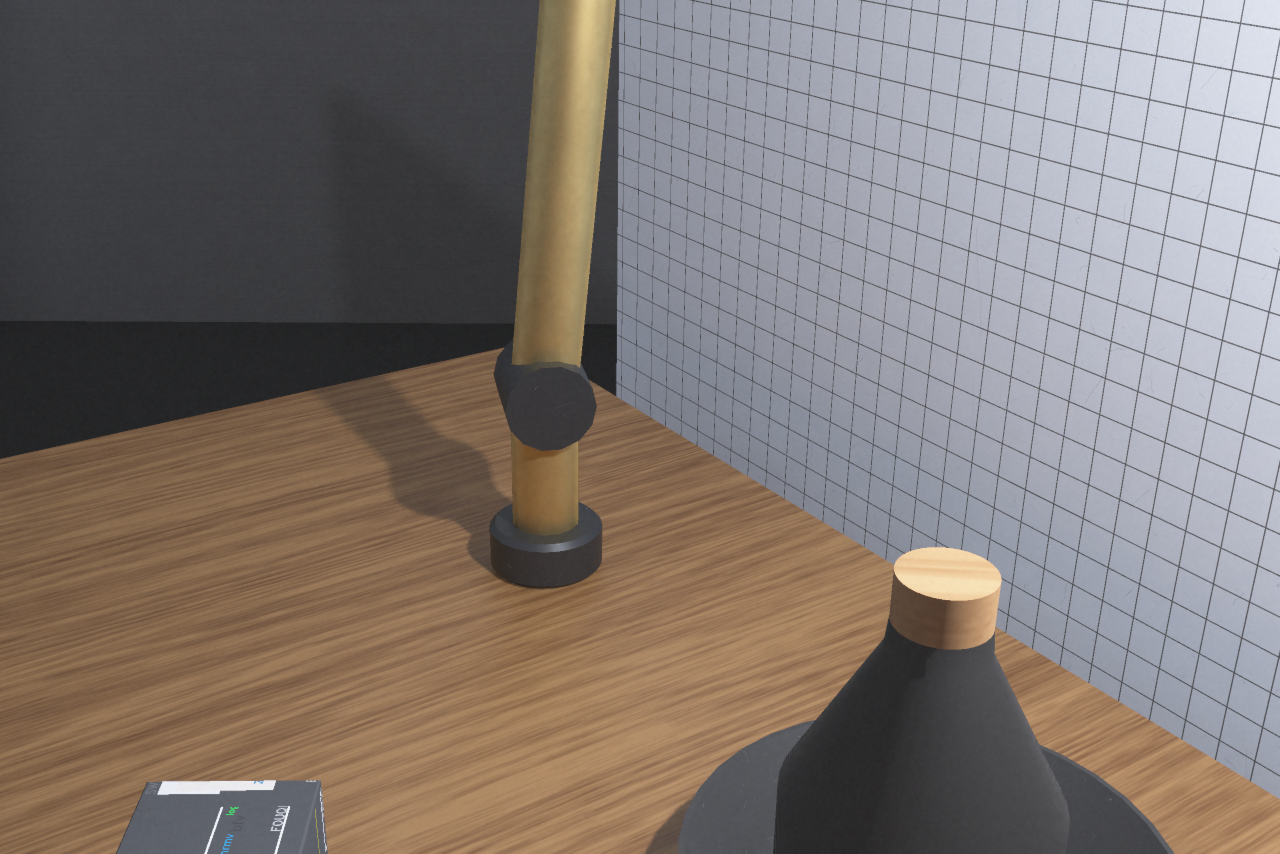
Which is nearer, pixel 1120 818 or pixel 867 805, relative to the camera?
pixel 867 805

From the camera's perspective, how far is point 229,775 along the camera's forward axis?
81.3 cm

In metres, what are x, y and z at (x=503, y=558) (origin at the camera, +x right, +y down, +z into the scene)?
(-0.094, 0.091, 1.002)

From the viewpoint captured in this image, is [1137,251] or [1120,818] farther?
[1137,251]

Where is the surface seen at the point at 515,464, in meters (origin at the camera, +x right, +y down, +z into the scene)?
(-0.085, 0.026, 0.990)

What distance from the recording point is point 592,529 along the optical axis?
1.009 metres

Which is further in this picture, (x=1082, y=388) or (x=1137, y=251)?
(x=1082, y=388)

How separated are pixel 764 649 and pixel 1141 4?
0.469 metres

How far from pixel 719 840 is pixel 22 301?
3773mm

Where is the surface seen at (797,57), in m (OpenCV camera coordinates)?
(0.128, -0.300, 1.177)

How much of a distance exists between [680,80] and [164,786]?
93.5 cm

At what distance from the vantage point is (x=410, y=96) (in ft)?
12.510

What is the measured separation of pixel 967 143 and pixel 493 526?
1.433 ft

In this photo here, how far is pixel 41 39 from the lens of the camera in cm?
373.4

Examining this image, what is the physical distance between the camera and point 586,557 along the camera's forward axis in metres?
1.004

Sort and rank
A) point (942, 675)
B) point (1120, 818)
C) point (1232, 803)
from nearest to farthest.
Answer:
point (942, 675) < point (1120, 818) < point (1232, 803)

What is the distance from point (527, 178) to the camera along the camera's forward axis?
91.6 centimetres

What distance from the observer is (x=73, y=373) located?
3.706 m

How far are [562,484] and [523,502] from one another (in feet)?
0.101

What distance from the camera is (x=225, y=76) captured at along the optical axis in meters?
3.782

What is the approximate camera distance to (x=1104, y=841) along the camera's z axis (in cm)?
73.5

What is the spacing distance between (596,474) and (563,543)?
18.1 cm

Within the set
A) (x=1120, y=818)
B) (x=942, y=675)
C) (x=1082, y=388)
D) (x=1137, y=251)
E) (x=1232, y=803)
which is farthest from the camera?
(x=1082, y=388)
